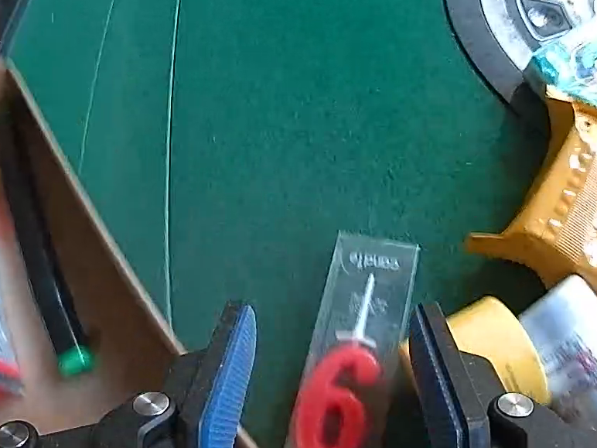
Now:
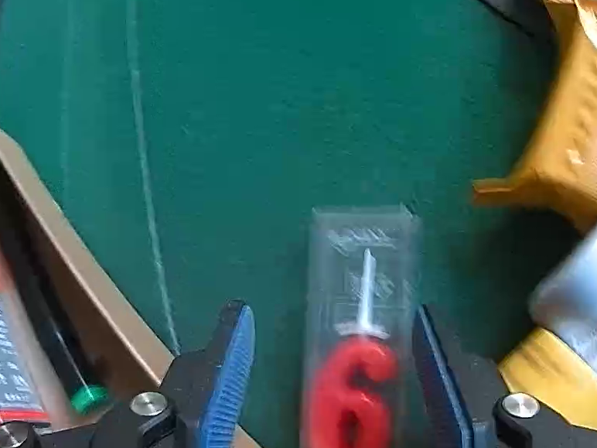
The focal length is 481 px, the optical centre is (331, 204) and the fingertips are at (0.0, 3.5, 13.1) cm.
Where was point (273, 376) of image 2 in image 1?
[263, 368]
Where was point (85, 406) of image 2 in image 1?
[73, 371]
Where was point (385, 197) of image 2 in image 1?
[384, 231]
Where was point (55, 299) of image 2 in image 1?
[55, 263]
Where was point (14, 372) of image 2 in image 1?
out of view
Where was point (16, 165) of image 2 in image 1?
[45, 127]
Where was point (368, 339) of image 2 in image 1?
[360, 347]
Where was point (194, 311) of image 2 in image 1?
[195, 298]
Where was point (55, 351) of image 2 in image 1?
[51, 311]
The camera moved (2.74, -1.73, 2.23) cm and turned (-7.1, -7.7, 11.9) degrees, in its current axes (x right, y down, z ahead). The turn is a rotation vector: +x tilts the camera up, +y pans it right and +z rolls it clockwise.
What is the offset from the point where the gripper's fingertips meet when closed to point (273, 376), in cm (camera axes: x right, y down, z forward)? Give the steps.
Same point in image 1: (263, 368)
Lens distortion: small
Corrected for the turn = (263, 368) rotated by (7.1, 7.7, -11.9) degrees = (357, 307)
Disparity in x = 357 - 273 = 84 px
Pixels from centre = 357 - 331 = 26 px
Depth = (focal length · move right - pixels from centre · move ahead) / disparity = (481 · 2.74 - 26 · 2.23) / 84 = (1317.94 - 57.98) / 84 = 1259.96 / 84 = 15.0 cm
Right of the camera ≈ -1.9 cm
Down from the camera ≈ 5.6 cm
Offset = (right, down, depth) - fingertips = (-1.9, 5.6, 15.0) - (0.0, 3.5, 13.1) = (-1.9, 2.1, 1.9) cm
Between the fingers? no
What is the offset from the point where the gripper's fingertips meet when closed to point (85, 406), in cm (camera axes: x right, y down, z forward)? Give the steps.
Same point in image 1: (73, 371)
Lens distortion: too large to triangulate
Depth ≈ 15.0 cm
Right of the camera ≈ -9.1 cm
Down from the camera ≈ 7.5 cm
Offset = (right, down, depth) - fingertips = (-9.1, 7.5, 15.0) - (0.0, 3.5, 13.1) = (-9.1, 4.0, 1.9) cm
Between the fingers? no
